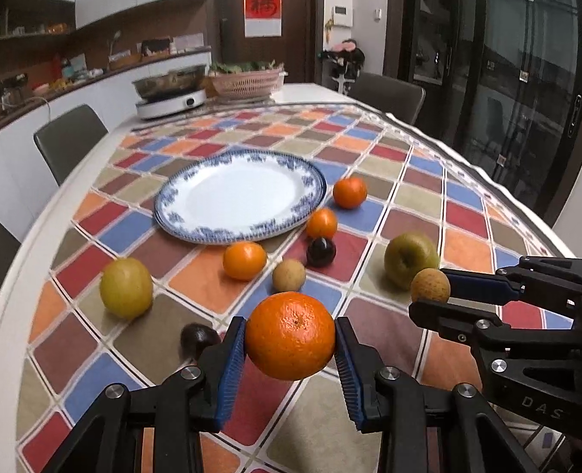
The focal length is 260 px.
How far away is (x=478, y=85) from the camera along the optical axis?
3.335ft

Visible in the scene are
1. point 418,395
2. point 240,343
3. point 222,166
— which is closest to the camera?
point 418,395

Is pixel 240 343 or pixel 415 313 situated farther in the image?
pixel 415 313

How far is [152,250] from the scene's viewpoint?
0.256m

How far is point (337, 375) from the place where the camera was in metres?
0.162

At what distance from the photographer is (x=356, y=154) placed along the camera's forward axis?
443mm

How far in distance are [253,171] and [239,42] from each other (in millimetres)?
2258

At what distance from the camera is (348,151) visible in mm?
449

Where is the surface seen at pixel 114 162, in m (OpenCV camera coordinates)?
(-0.380, -0.170, 0.466)

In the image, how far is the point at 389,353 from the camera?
6.78 inches

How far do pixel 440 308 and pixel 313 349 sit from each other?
7.8 cm

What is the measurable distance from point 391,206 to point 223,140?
0.352m

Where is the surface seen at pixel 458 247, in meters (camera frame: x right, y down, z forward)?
(0.195, 0.009, 0.263)

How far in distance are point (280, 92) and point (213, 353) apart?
1066mm

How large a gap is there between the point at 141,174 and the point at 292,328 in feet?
1.393

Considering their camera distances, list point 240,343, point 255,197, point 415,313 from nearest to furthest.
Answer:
point 240,343, point 415,313, point 255,197

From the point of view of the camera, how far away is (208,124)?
60.1 cm

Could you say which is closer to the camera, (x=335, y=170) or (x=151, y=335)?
(x=151, y=335)

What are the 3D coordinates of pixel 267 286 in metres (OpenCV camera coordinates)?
(-0.020, 0.043, 0.222)

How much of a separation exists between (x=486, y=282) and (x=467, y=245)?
0.556 ft

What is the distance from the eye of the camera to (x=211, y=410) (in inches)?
2.43

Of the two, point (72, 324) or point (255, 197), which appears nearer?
point (72, 324)

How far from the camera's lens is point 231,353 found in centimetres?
8.8
